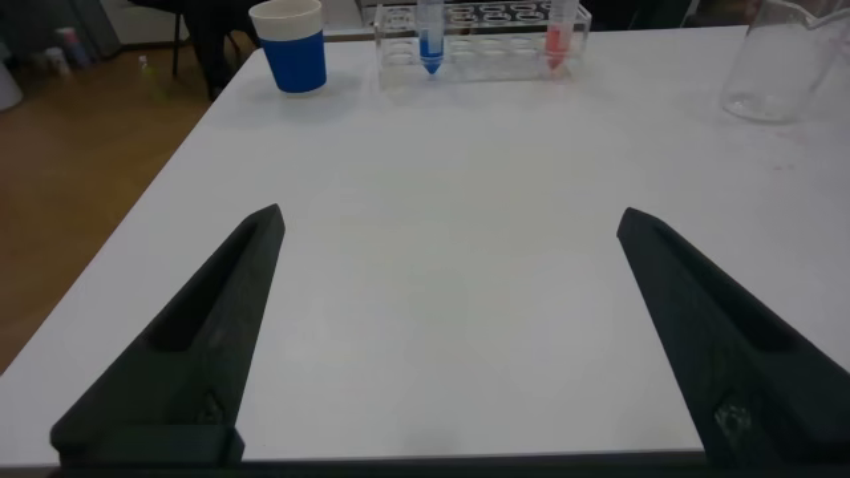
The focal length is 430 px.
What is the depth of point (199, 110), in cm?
208.9
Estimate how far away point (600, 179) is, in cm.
36.4
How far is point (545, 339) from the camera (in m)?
0.251
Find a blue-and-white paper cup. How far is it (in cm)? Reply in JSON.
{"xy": [287, 19], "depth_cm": 43.3}
